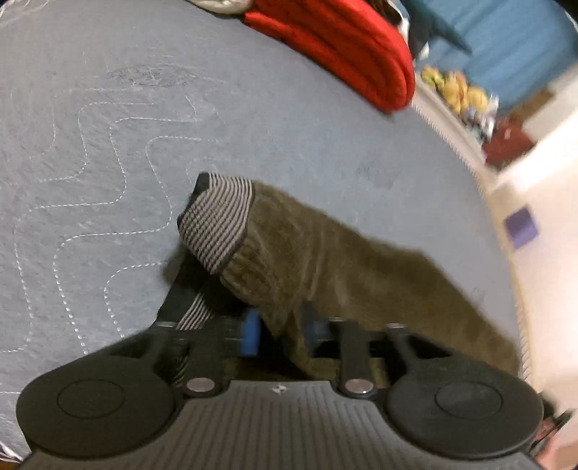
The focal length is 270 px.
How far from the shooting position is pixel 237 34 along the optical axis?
54.0 centimetres

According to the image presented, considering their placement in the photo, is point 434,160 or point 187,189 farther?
point 434,160

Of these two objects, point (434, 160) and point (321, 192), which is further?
point (434, 160)

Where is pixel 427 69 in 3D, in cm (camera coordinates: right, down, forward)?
(89.0, -105.5, 122.0)

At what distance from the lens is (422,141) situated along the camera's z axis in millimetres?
875

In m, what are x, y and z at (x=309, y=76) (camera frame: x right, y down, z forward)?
(0.070, -0.423, 0.594)

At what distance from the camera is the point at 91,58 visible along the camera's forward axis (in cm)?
26.9

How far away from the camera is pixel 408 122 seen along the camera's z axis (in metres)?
0.904

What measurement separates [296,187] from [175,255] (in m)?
0.190

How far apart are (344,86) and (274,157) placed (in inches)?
20.82

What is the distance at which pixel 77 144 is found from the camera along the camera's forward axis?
21.3cm

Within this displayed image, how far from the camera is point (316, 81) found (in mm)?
603

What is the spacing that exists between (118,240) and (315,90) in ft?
1.808

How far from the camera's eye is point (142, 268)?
0.673 ft

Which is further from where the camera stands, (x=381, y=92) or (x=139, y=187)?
(x=381, y=92)

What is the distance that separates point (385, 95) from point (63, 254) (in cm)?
82.8

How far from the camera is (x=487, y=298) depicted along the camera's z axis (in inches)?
22.74
